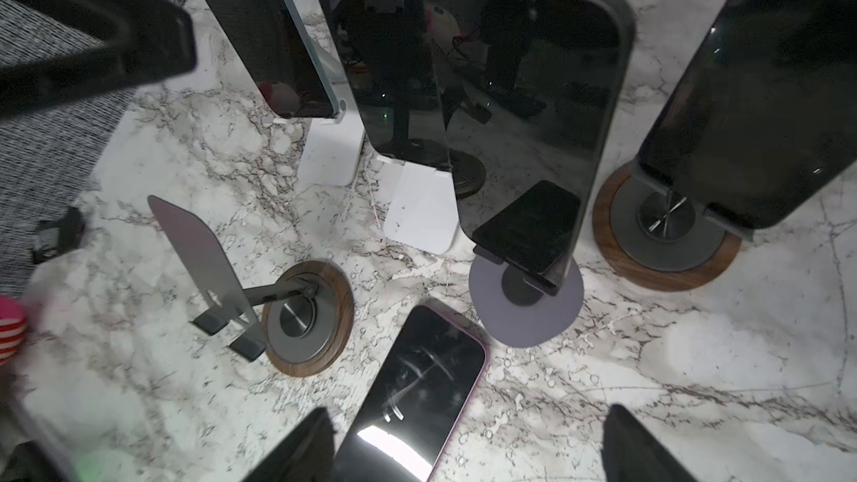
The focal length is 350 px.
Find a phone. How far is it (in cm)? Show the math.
Position in the image: (423, 385)
Opposite edges: (363, 402), (445, 443)
Size in pixels = √((445 − 363)² + (443 − 402)²) = 92 px
True size ≈ 7.3 cm
Depth = focal length × true size ÷ size in pixels = 350 × 7.3 ÷ 92 = 27.8 cm
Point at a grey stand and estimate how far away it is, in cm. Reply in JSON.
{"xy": [302, 297], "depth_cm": 30.7}
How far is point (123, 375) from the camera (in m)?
0.36
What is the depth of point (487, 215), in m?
0.18
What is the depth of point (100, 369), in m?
0.37
